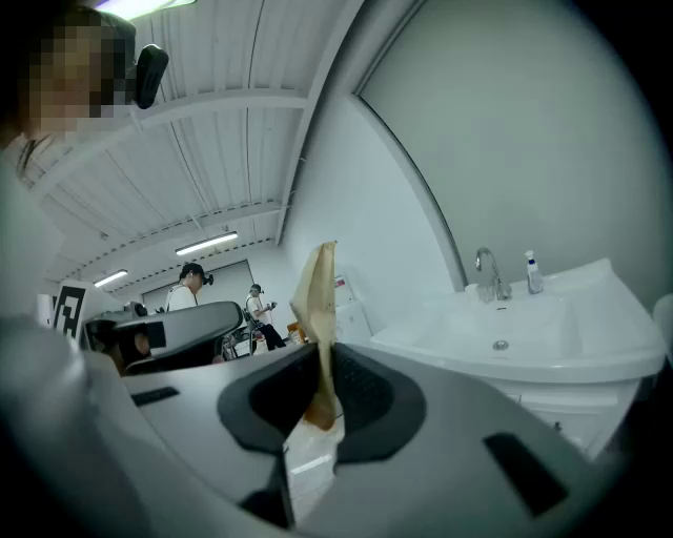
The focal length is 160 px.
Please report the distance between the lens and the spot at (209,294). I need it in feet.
11.2
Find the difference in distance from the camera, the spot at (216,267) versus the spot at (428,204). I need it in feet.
8.9
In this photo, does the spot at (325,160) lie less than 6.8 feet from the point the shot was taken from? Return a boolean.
True
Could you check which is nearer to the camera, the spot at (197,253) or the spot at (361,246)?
spot at (361,246)
